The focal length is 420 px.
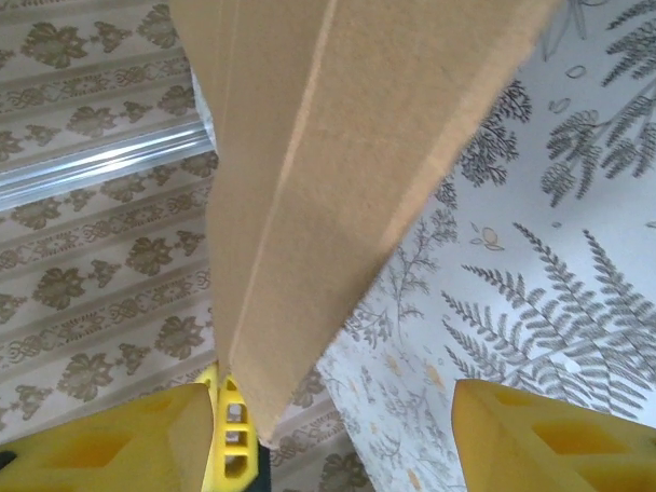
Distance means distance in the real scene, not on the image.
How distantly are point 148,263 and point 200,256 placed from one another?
3.16 inches

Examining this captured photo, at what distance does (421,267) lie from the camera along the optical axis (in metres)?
0.232

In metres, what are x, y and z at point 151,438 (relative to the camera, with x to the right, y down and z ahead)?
(-0.029, 0.031, 0.068)

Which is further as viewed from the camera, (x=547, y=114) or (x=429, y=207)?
(x=429, y=207)

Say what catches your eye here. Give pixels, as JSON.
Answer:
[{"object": "paper box", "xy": [336, 147]}]

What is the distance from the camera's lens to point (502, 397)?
82 millimetres

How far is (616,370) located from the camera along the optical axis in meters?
0.141

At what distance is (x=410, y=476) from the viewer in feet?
1.248

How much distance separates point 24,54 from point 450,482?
64.4 cm

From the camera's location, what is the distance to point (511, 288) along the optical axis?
0.173 meters

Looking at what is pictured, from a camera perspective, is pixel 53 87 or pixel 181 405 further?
pixel 53 87

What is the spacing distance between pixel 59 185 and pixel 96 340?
0.869 ft

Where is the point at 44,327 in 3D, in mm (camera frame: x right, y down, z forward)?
(-411, 118, 605)

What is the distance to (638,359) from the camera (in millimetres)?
133

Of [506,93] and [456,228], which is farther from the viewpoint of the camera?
[456,228]

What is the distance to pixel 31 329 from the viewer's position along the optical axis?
1.970 ft

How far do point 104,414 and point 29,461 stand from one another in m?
0.015

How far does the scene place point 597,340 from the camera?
0.472 feet
